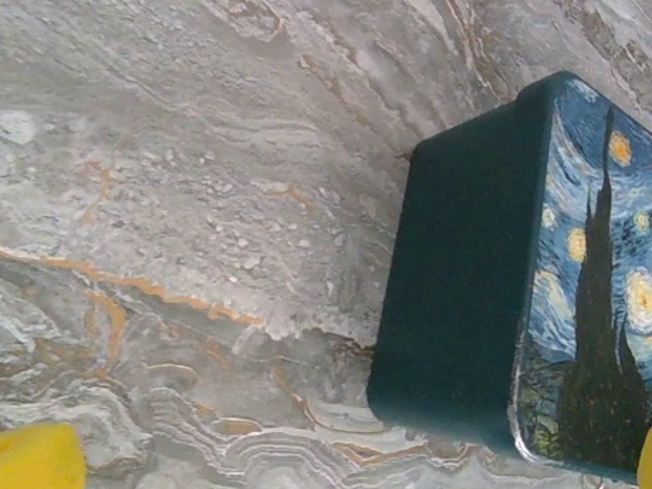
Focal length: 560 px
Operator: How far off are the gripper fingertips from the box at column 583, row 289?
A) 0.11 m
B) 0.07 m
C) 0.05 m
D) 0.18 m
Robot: A
